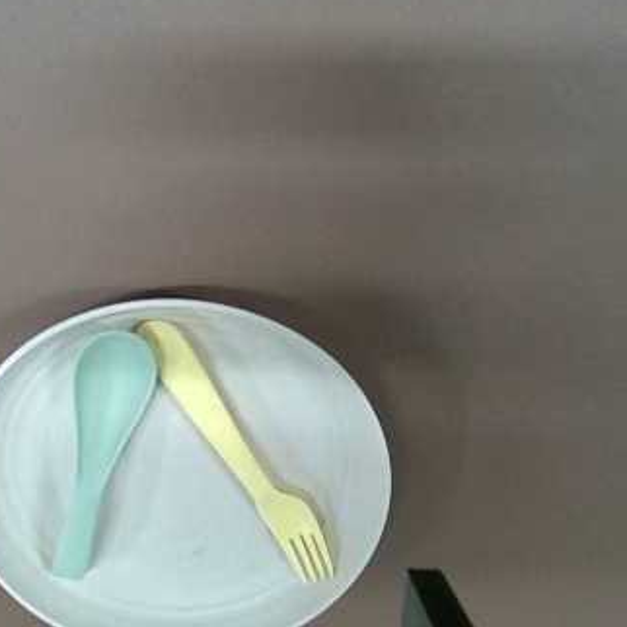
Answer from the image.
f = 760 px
Input: Would a gripper nudging the plate seen at 187,575 straight to the image's vertical midline push it left or right?
a: right
b: left
Output: a
Input: In which direction, right or left, would the plate seen at 187,575 travel across the frame if it were brought toward the middle?
a: right
b: left
Output: a
Input: Along the camera's left-right direction, which way would the fork seen at 228,444 have to move to get farther from the spoon seen at 98,448: right or left?
a: right
b: left
Output: a
Input: Shifting my gaze from the spoon seen at 98,448 to the fork seen at 228,444 in this shot, do my eyes move right or left?
a: left
b: right
Output: b
